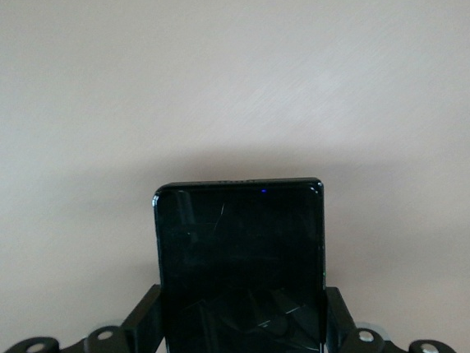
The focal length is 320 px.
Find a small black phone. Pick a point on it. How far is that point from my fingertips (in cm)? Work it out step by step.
Where the fingertips would meet: pixel (245, 298), depth ≈ 16.4 cm
Small black phone: pixel (241, 243), depth ≈ 13.2 cm
Ahead = object depth - fingertip depth = 13.2 - 16.4 = -3.2 cm
Right of the fingertips ≈ 0.1 cm
Down from the fingertips ≈ -3.5 cm
Distance = sqrt(ahead^2 + right^2 + down^2) = sqrt((-3.2)^2 + 0.1^2 + (-3.5)^2) = 4.7 cm
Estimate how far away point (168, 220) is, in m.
0.13
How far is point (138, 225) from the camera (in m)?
0.20
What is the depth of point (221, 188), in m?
0.13
